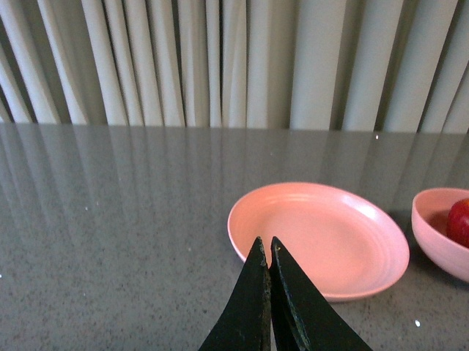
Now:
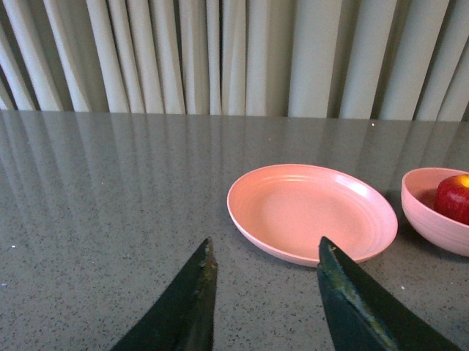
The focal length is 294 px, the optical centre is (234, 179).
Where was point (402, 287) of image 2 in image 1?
[417, 323]
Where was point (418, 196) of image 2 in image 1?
[429, 219]
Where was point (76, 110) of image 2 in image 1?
[74, 123]
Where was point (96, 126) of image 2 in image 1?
[93, 139]
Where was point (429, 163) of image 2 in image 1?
[436, 179]
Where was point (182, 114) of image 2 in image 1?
[181, 126]
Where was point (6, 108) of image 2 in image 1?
[2, 121]
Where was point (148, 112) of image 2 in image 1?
[147, 124]
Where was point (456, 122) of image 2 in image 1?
[461, 134]
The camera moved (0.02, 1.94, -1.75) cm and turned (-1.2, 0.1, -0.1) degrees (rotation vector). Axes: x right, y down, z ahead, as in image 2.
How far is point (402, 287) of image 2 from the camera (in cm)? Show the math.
In image 1: (417, 323)
Lens distortion: small
Without the rotation = (417, 323) rotated by (1.2, -0.1, 0.1) degrees = (414, 316)
Shift in y = 316 − 287 = 29 px
Pixels from centre = 316 − 179 = 137 px
Depth = (focal length × move down − pixels from centre × move ahead) / shift = (294 × 1.94 − 137 × (-1.75)) / 29 = (570.36 − (-239.75)) / 29 = 810.11 / 29 = 27.9 cm
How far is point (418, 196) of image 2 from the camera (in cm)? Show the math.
In image 1: (429, 219)
Lens distortion: small
Without the rotation = (429, 219) rotated by (1.2, -0.1, 0.1) degrees = (428, 213)
Shift in y = 213 − 196 = 17 px
Pixels from centre = 213 − 179 = 34 px
Depth = (focal length × move down − pixels from centre × move ahead) / shift = (294 × 1.94 − 34 × (-1.75)) / 17 = (570.36 − (-59.5)) / 17 = 629.86 / 17 = 37.1 cm
